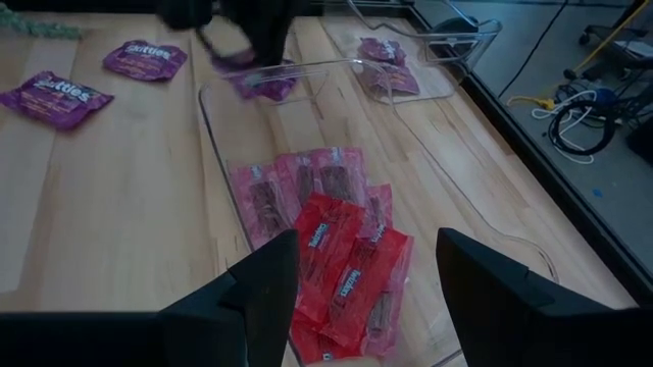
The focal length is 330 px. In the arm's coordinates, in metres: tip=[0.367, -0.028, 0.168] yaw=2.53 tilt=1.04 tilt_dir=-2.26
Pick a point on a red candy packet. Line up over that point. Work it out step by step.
Red candy packet: pixel (330, 219)
Where the gripper would land: (310, 357)
Error right in the picture ≈ 0.011 m
Error up in the picture ≈ 0.110 m
Picture right, in the arm's axes = (cos(yaw), sin(yaw)) = (cos(2.53), sin(2.53)) = (-0.819, 0.574)
Picture up, in the arm's axes = (-sin(yaw), cos(yaw)) = (-0.574, -0.819)
Move = error right × picture right + error up × picture up = 0.011 × (-0.819, 0.574) + 0.110 × (-0.574, -0.819) = (-0.072, -0.084) m
Goal = tip + move = (0.367, -0.028) + (-0.072, -0.084) = (0.295, -0.112) m
Length of the move = √((-0.072)² + (-0.084)²) = 0.111 m
Lined up before the move (within 0.02 m)? 0.111 ≥ 0.02, so no
